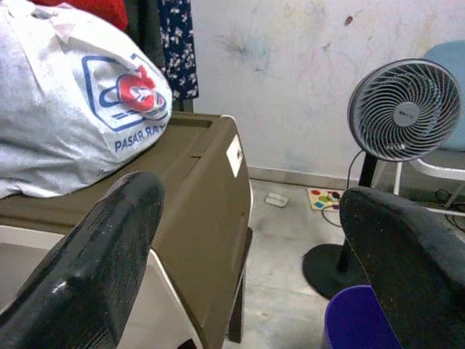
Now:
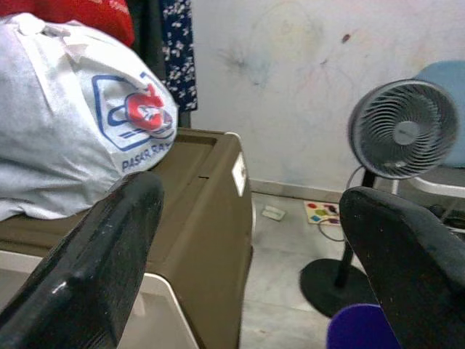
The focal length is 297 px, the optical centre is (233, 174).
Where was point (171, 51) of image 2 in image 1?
[170, 38]
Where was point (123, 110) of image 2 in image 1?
[114, 91]
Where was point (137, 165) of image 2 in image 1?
[131, 146]
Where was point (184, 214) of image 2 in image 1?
[175, 191]
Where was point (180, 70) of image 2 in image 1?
[180, 57]
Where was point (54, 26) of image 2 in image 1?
[44, 9]
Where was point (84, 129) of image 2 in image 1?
[75, 109]
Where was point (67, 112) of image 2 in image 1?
[58, 92]
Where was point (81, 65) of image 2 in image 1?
[70, 45]
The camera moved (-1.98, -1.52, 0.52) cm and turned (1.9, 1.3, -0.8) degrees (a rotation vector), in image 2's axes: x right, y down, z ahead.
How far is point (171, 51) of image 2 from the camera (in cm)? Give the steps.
In image 1: (170, 38)
Lens distortion: small
Corrected for the turn = (170, 38) rotated by (-1.9, -1.3, 0.8) degrees = (166, 48)
Parallax in x = 166 - 171 = -5 px, too small to triangulate
Depth ≈ 115.6 cm
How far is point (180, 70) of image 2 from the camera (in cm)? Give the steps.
In image 1: (180, 57)
Lens distortion: small
Corrected for the turn = (180, 57) rotated by (-1.9, -1.3, 0.8) degrees = (175, 67)
Parallax in x = 175 - 180 = -5 px, too small to triangulate
Depth ≈ 121.5 cm
